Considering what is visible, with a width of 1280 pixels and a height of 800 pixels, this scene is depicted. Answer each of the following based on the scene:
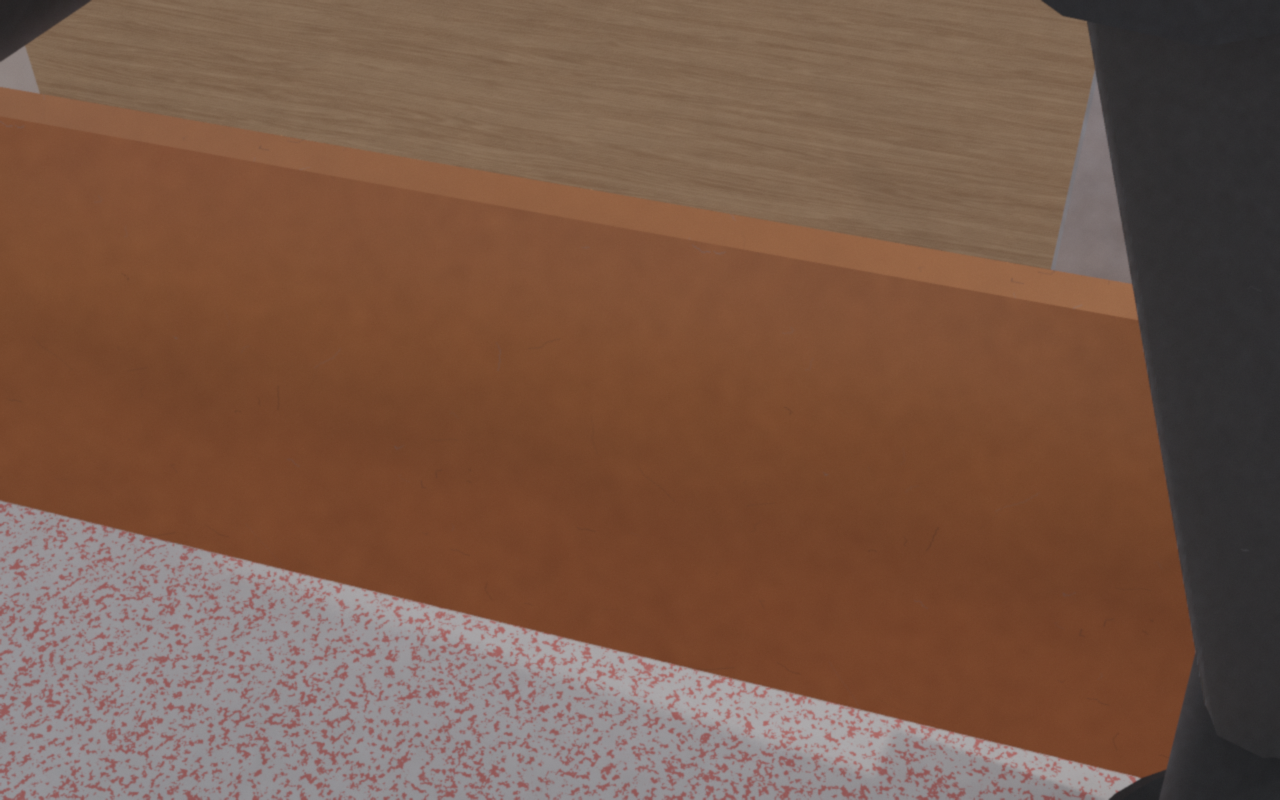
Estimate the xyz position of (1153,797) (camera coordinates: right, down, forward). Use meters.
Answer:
(0.161, 0.124, 0.481)

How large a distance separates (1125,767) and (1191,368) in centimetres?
44.3

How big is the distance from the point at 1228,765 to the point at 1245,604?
55 millimetres

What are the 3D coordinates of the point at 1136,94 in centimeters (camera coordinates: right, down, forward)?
(8.8, -5.4, 27.1)

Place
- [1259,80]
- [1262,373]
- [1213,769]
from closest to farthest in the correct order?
[1259,80], [1262,373], [1213,769]

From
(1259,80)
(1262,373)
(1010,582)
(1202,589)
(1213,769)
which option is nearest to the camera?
(1259,80)

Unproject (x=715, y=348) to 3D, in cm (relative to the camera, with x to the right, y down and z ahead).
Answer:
(2.9, -2.0, 59.9)

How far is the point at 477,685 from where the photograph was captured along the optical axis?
558 millimetres

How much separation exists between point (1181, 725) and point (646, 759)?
19.7cm

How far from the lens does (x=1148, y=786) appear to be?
484mm

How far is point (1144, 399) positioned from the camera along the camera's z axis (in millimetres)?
554

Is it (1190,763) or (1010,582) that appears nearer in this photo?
(1190,763)

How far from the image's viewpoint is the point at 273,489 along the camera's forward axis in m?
0.745

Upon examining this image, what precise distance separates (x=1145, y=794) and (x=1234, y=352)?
0.790 ft

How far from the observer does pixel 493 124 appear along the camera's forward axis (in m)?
2.406

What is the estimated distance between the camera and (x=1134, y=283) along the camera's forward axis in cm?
31.5

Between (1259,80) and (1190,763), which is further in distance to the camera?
(1190,763)

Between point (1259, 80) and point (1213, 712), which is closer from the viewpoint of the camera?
point (1259, 80)

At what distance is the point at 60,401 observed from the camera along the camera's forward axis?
750 mm

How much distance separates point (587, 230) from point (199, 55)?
2.174 meters

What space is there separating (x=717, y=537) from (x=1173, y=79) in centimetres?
43.1

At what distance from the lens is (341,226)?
61.6 cm

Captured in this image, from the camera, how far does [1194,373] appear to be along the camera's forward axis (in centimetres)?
29.9
